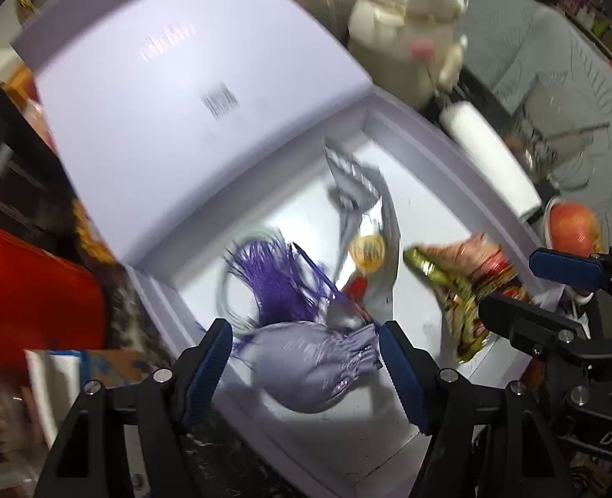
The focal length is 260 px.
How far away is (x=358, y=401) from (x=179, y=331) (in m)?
0.13

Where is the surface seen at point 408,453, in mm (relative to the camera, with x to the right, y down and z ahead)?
(79, 154, 141)

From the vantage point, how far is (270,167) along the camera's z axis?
16.9 centimetres

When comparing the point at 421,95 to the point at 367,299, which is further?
the point at 421,95

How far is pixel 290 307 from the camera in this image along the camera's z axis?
0.16 meters

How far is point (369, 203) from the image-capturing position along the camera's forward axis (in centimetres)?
15.1

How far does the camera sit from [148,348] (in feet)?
0.56

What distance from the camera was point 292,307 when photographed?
156 mm

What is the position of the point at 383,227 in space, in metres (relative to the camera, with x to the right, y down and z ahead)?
(0.044, -0.013, 0.145)

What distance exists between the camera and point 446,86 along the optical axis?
0.546 ft

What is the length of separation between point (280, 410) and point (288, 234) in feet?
0.42

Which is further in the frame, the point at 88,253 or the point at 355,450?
the point at 88,253

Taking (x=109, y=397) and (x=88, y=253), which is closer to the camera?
(x=109, y=397)

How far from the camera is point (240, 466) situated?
0.471 ft

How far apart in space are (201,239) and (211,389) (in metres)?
0.12

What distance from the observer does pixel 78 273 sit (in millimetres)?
160

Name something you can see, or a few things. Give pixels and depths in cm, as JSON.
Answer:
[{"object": "pouch", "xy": [317, 367], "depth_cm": 12.7}]

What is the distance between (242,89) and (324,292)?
0.14 metres
